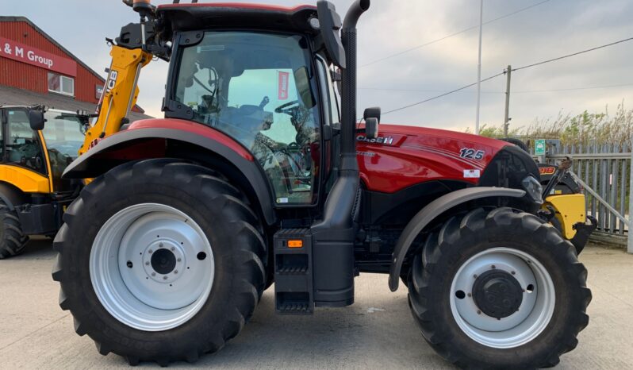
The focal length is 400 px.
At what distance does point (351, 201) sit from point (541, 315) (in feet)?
4.81

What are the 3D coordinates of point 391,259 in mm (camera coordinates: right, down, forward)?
(596, 590, 3217)

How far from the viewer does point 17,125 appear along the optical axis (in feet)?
21.1

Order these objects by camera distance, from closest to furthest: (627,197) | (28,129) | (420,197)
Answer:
1. (420,197)
2. (28,129)
3. (627,197)

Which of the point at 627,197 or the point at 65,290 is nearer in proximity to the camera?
the point at 65,290

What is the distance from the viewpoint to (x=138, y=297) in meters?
2.95

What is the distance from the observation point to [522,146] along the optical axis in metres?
5.21

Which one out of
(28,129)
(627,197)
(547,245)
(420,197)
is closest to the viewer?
(547,245)

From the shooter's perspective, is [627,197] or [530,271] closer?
[530,271]

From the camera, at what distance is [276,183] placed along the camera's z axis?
3.03m

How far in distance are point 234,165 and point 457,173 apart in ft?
5.69

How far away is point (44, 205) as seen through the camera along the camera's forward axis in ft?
20.1

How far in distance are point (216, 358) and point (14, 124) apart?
584 centimetres

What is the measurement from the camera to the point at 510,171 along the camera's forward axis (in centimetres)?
327

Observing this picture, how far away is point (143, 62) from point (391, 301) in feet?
13.5

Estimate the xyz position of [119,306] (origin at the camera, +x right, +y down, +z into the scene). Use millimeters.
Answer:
(-1384, 850, 2842)

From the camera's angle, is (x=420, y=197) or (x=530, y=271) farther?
(x=420, y=197)

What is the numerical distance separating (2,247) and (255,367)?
17.7 ft

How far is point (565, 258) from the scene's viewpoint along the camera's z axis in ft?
8.50

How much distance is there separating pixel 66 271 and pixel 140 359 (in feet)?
2.58

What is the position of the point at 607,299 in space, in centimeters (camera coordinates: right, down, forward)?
(299, 118, 416)

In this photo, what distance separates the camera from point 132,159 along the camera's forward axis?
10.6ft

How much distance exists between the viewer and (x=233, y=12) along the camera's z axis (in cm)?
280
